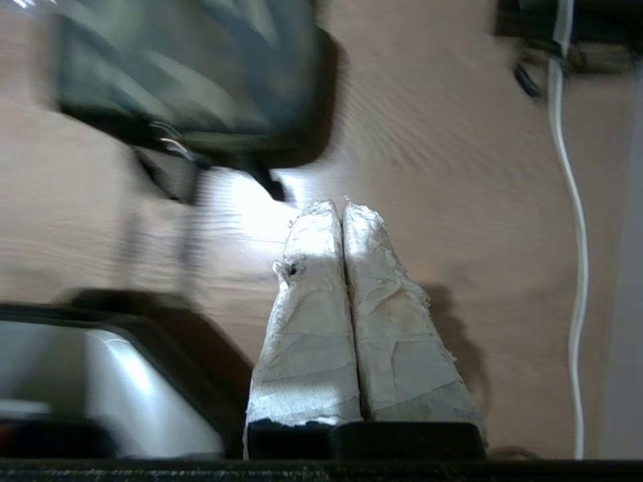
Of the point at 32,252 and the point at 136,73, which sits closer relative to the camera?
the point at 136,73

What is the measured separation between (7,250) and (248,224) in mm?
393

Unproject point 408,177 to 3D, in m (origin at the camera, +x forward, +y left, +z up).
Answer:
(0.660, -0.132, 0.096)

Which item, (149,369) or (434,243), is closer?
(149,369)

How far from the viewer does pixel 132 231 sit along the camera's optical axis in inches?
26.05

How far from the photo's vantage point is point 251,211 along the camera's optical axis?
0.660 m

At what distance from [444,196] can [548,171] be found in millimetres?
155

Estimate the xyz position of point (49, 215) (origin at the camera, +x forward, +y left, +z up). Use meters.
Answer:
(0.663, 0.432, 0.040)

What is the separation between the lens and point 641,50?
2.025 feet

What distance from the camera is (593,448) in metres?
0.641

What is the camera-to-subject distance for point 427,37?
0.658 metres

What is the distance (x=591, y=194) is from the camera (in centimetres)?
64.0

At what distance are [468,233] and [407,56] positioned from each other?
28.3cm

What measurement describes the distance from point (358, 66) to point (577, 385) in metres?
0.574

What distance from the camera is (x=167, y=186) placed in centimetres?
66.0

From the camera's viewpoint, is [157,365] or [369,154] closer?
[157,365]

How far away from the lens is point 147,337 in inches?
17.15
